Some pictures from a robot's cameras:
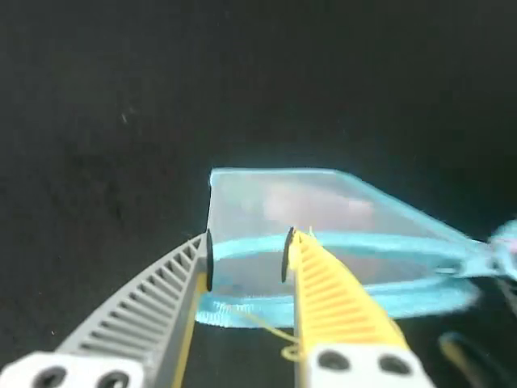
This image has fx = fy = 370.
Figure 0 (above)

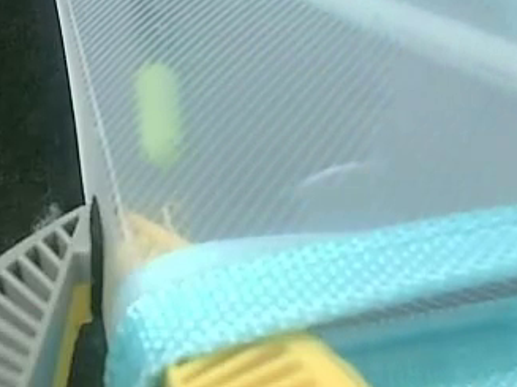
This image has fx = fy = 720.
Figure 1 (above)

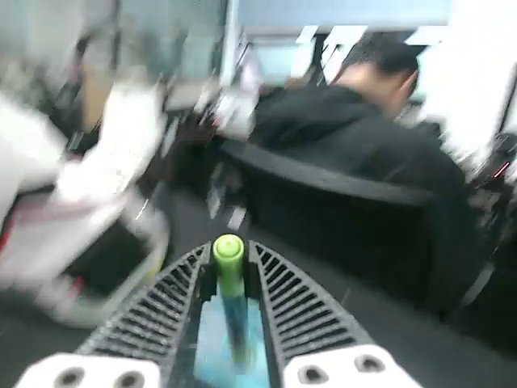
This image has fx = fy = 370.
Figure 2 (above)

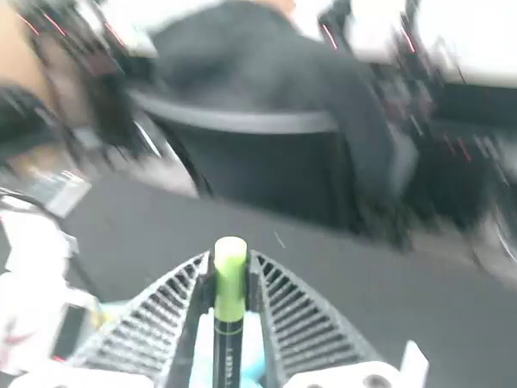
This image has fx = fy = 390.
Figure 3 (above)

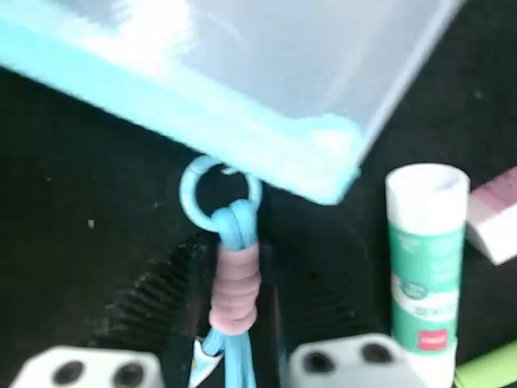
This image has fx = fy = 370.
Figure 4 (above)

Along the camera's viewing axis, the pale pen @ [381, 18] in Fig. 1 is 9 inches out.
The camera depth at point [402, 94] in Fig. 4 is 4 inches.
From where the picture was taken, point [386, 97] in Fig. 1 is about 8 inches away.
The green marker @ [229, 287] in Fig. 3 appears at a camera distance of 5 inches.
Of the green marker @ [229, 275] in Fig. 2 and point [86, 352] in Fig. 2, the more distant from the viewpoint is the green marker @ [229, 275] in Fig. 2.
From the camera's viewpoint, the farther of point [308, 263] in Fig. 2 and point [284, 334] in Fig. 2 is point [308, 263] in Fig. 2.
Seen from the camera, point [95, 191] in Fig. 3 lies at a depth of 27 inches.
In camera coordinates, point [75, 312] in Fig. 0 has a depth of 13 inches.
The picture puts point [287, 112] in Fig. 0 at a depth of 14 inches.
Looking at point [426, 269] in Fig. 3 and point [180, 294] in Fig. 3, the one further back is point [426, 269] in Fig. 3.
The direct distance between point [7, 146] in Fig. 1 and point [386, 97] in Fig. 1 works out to 5 inches.
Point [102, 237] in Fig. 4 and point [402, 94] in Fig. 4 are 4 inches apart.
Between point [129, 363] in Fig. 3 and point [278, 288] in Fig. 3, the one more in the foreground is point [129, 363] in Fig. 3.
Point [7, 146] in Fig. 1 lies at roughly 9 inches from the camera.
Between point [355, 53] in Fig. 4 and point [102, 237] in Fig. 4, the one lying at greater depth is point [102, 237] in Fig. 4.
